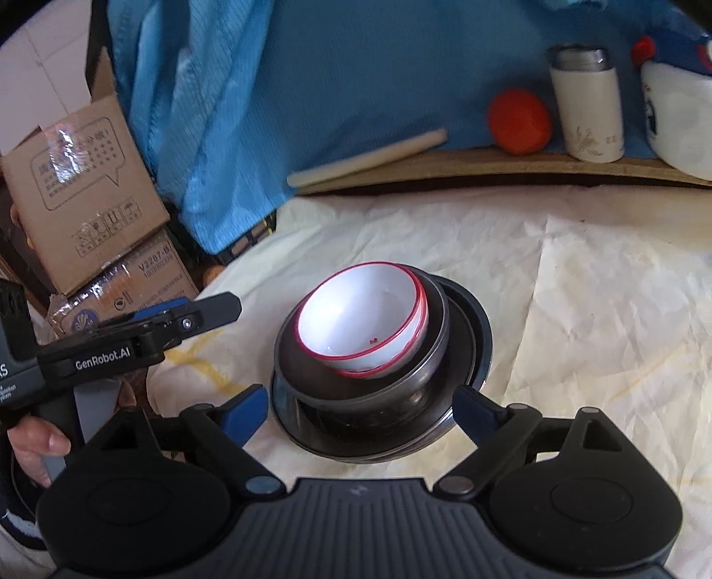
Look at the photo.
Prompt: Find the true width of the small white red-rimmed bowl at (359,320).
A: 30.2 cm
B: 8.7 cm
C: 56.2 cm
D: 16.3 cm
Response: B

Prompt: how far away is the white jar at (584,79) from the camera in this shot
A: 24.4 cm
B: 17.3 cm
C: 34.4 cm
Response: B

Prompt: Depth comparison between the grey metal dish at (315,385) and the small white red-rimmed bowl at (359,320): which is farther?
A: the small white red-rimmed bowl
B: the grey metal dish
Response: A

